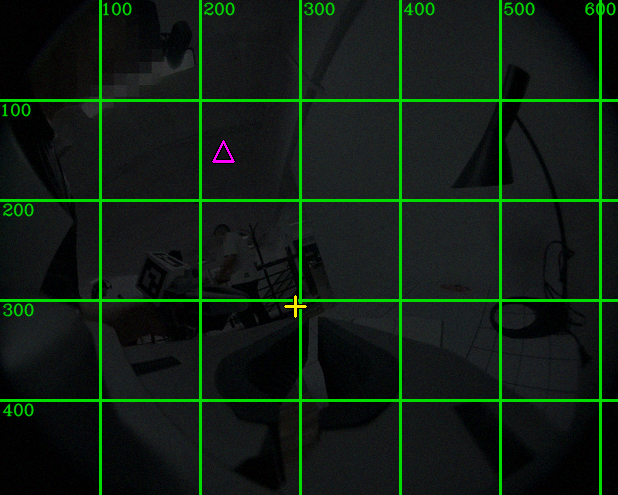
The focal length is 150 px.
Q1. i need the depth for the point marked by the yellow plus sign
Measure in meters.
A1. Around 2.64 m.

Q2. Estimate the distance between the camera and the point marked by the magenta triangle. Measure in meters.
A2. Around 2.54 m.

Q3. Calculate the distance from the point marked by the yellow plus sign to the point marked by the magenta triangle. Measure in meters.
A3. Around 3.63 m.

